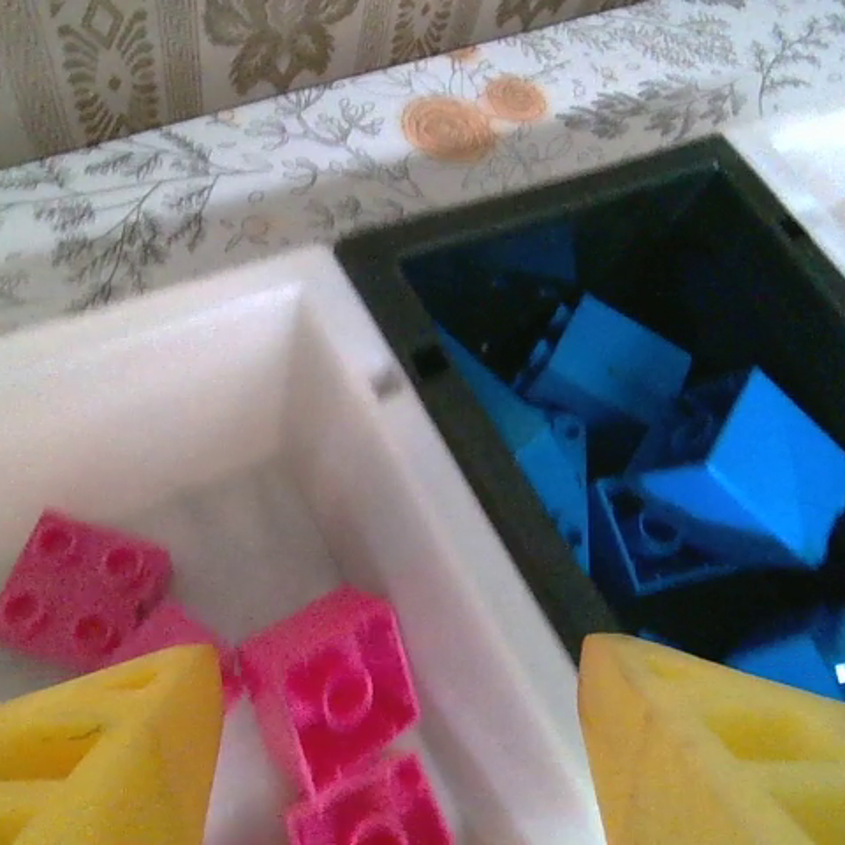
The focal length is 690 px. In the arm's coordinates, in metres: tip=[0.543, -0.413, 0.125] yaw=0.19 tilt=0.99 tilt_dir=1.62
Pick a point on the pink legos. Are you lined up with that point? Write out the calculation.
Pink legos: at (331, 676)
Where the gripper would land if lowered straight down: (343, 724)
Gap right in the image: about -0.003 m
Gap up in the image: about 0.010 m
Image right, in the arm's axes = (cos(yaw), sin(yaw)) = (cos(0.19), sin(0.19)) = (0.982, 0.189)
Image up, in the arm's axes = (-sin(yaw), cos(yaw)) = (-0.189, 0.982)
Move = gap right * image right + gap up * image up = -0.003 * (0.982, 0.189) + 0.010 * (-0.189, 0.982) = (-0.005, 0.009) m
Goal = tip + move = (0.543, -0.413) + (-0.005, 0.009) = (0.538, -0.404) m
Length of the move = sqrt((-0.005)^2 + 0.009^2) = 0.010 m
Lined up (within 0.02 m)? 0.010 < 0.02, so yes
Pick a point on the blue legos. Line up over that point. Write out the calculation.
Blue legos: at (734, 458)
Where the gripper would land if lowered straight down: (343, 724)
Gap right in the image: about 0.087 m
Gap up in the image: about 0.056 m
Image right, in the arm's axes = (cos(yaw), sin(yaw)) = (cos(0.19), sin(0.19)) = (0.982, 0.189)
Image up, in the arm's axes = (-sin(yaw), cos(yaw)) = (-0.189, 0.982)
Move = gap right * image right + gap up * image up = 0.087 * (0.982, 0.189) + 0.056 * (-0.189, 0.982) = (0.075, 0.071) m
Goal = tip + move = (0.543, -0.413) + (0.075, 0.071) = (0.618, -0.342) m
Length of the move = sqrt(0.075^2 + 0.071^2) = 0.103 m
Lined up already (within 0.02 m)? 0.103 >= 0.02, so no
